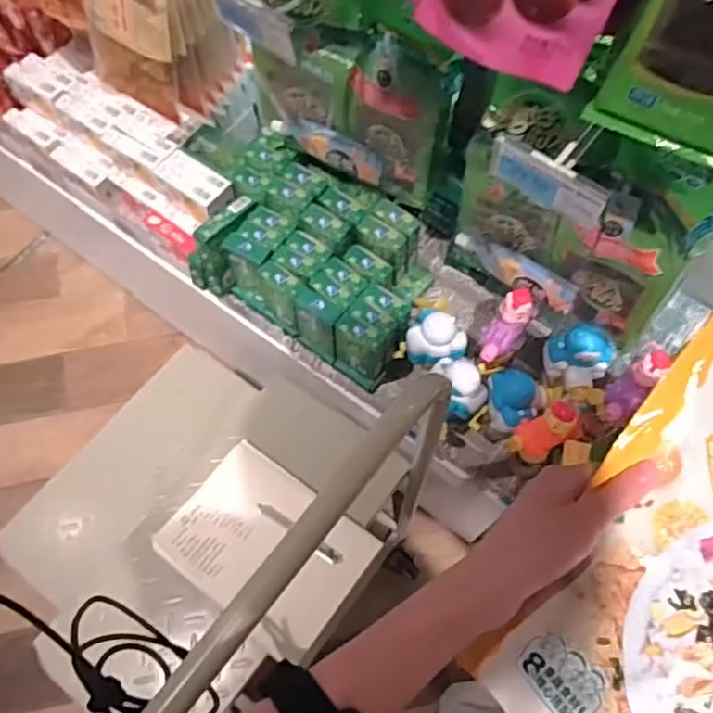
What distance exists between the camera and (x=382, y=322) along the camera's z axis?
0.906m

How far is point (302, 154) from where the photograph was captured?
38.55 inches

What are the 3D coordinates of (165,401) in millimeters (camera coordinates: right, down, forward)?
(-367, 86, 1186)

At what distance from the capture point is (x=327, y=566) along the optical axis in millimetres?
766

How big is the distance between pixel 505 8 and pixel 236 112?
0.865 metres

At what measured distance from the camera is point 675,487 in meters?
0.329

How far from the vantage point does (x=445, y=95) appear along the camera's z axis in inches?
29.38

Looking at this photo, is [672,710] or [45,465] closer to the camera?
[672,710]

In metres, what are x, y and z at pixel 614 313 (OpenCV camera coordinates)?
(0.315, -0.052, 0.746)

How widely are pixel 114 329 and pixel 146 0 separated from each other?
99.9 cm

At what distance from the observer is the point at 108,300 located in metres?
1.630

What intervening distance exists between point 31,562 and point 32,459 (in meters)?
0.521

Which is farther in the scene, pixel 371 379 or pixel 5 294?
pixel 5 294

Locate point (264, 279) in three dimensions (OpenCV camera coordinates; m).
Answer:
(-0.139, -0.116, 0.942)

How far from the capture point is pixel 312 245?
38.07 inches

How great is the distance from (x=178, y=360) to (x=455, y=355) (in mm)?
567

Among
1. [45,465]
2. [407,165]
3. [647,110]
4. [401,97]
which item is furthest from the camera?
[45,465]

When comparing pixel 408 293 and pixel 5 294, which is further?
pixel 5 294

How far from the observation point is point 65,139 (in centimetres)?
115.3

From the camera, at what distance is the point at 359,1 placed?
2.340ft

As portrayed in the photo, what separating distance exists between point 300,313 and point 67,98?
0.595 metres

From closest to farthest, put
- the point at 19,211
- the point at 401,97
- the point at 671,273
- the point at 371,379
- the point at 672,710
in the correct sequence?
the point at 672,710, the point at 671,273, the point at 401,97, the point at 371,379, the point at 19,211
